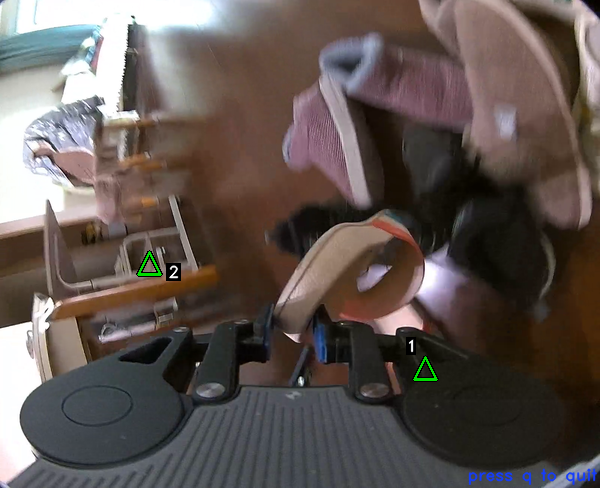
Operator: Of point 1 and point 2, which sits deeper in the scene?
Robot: point 2
